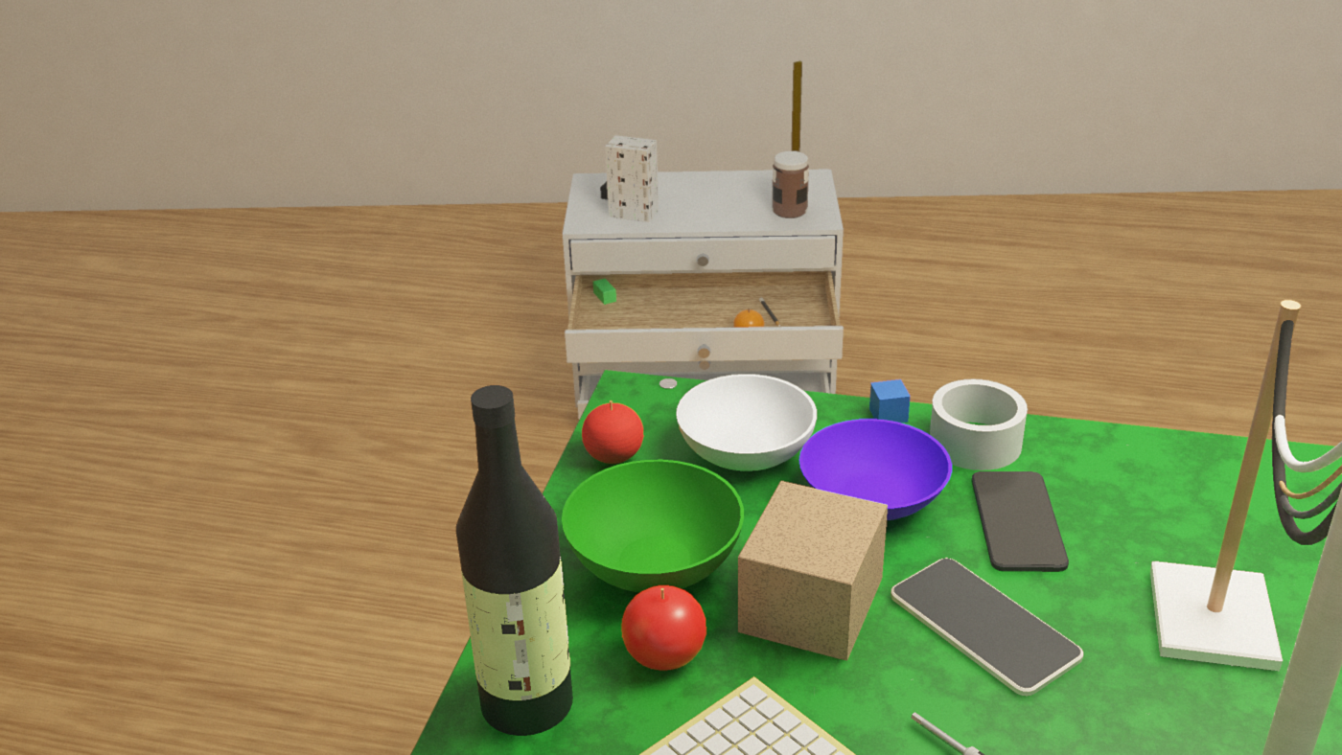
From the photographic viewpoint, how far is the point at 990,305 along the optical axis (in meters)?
3.503

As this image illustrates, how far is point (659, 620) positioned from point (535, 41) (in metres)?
2.937

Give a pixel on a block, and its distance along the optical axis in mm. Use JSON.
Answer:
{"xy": [890, 400], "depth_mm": 1438}

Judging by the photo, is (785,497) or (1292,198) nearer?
(785,497)

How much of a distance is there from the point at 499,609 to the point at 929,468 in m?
0.506

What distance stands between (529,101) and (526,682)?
3.026 m

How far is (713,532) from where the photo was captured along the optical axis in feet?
4.213

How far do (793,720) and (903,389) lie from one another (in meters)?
0.470

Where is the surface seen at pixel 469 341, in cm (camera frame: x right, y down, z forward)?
(-50.1, -8.9, 341.8)

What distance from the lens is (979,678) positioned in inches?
44.99

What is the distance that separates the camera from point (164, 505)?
9.481ft

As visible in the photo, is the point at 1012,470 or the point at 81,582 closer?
the point at 1012,470

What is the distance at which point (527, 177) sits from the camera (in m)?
4.034

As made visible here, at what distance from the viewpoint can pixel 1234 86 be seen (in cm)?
385.3

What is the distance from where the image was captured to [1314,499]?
4.364ft

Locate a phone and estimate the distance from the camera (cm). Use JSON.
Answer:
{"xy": [1019, 522], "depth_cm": 129.9}

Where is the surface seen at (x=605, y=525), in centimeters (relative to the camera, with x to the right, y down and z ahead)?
(-6.2, 14.0, 129.8)

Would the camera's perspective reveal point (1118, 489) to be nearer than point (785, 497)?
No

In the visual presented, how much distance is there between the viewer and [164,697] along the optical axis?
2.425m
